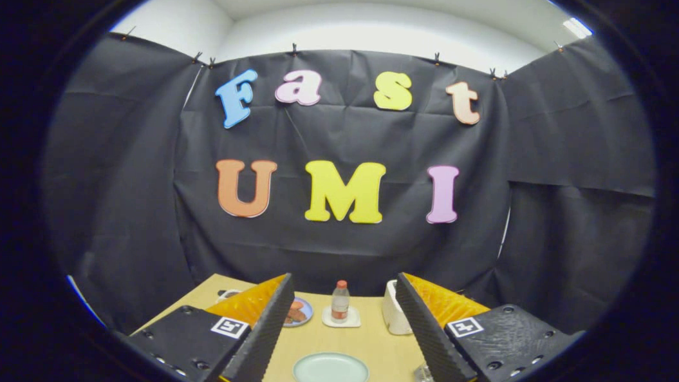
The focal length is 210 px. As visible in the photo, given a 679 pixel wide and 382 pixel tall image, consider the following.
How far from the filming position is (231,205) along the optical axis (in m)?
0.921

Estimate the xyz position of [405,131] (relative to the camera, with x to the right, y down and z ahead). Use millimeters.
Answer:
(312, -322, 912)

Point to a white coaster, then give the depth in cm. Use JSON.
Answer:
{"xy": [342, 320], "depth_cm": 59.5}

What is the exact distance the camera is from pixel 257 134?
36.46 inches

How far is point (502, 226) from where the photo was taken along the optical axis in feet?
2.760

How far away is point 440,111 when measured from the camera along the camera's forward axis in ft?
2.935

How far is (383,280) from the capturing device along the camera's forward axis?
912mm

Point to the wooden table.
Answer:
(380, 350)

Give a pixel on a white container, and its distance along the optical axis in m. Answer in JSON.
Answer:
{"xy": [393, 314], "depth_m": 0.540}

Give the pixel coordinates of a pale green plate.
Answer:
(331, 373)

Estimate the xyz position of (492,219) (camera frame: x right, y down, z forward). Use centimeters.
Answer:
(79.1, 17.7, 85.6)

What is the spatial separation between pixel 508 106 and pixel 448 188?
720 mm

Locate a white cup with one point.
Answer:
(227,294)

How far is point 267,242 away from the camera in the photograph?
926mm

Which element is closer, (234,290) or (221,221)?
(234,290)

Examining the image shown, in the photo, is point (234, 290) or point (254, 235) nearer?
point (234, 290)

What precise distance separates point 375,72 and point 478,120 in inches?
24.86

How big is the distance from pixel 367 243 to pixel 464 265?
1.825 feet

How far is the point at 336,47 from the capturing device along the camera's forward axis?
92.2cm

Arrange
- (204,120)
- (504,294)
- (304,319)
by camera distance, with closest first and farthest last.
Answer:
1. (304,319)
2. (504,294)
3. (204,120)

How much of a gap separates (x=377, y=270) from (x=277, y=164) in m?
0.741

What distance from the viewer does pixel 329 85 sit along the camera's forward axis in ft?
3.012
